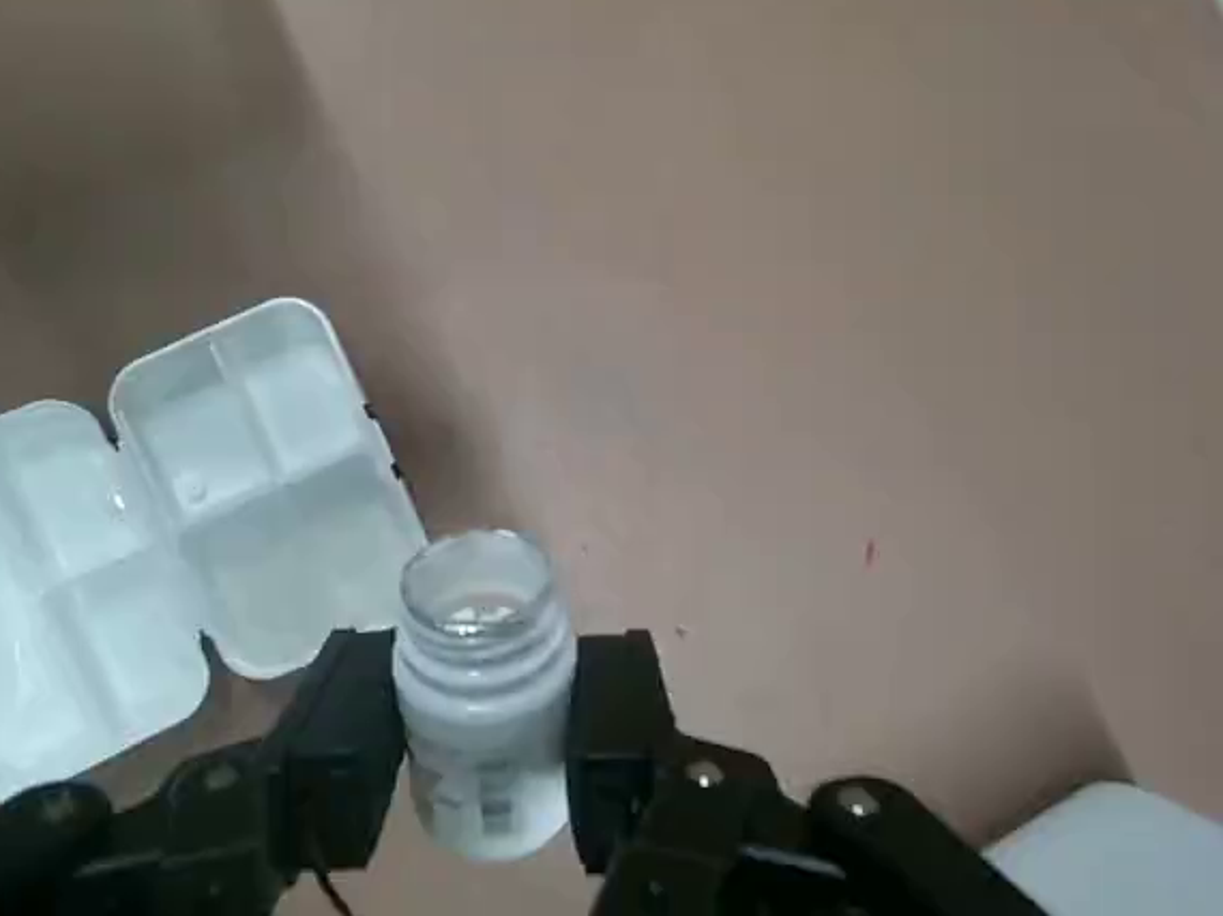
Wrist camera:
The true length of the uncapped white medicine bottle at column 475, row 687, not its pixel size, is 2.1 inches.
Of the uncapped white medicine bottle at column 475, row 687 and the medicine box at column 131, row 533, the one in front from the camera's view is the uncapped white medicine bottle.
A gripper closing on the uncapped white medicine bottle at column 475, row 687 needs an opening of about 1.0 inches.
